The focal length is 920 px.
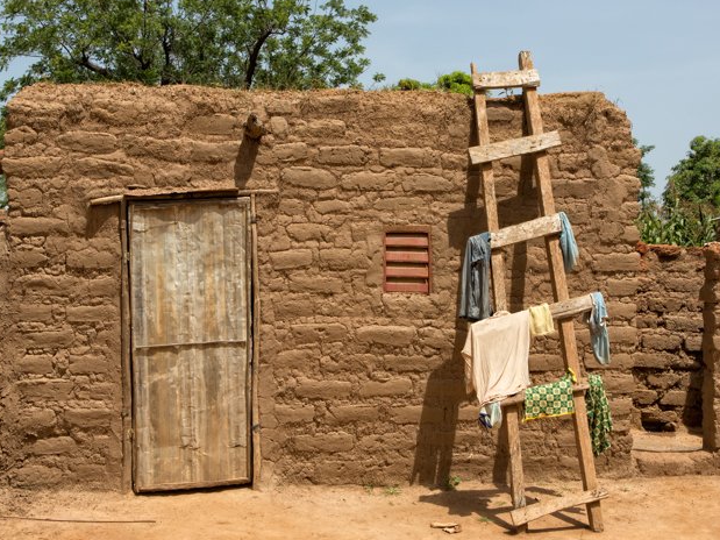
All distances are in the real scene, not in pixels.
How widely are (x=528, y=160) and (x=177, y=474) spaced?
12.6 ft

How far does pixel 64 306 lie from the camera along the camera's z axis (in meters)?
7.32

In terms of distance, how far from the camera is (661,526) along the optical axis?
21.8 feet

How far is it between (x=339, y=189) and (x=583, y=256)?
2.10 m

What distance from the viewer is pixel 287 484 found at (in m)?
7.48

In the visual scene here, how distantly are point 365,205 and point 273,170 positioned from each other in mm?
797

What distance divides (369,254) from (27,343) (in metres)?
2.80

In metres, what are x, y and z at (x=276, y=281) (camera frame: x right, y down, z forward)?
(-0.68, 0.09, 7.45)

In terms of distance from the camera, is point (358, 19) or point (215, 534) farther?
point (358, 19)

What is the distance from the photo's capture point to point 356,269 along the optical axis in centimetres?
748

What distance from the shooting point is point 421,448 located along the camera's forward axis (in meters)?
7.49

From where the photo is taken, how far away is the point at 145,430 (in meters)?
7.38

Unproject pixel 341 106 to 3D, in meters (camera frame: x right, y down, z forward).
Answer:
(-0.15, -1.34, 7.51)

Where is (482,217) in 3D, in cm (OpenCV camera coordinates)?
(101, -44, 750)

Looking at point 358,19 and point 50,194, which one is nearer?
point 50,194

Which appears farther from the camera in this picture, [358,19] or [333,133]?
[358,19]

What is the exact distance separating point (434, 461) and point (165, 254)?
2.75m

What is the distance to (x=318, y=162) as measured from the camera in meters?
7.47

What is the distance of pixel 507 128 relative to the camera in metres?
7.54

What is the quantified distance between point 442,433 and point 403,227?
1718 mm

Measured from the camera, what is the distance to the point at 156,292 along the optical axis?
7354 millimetres
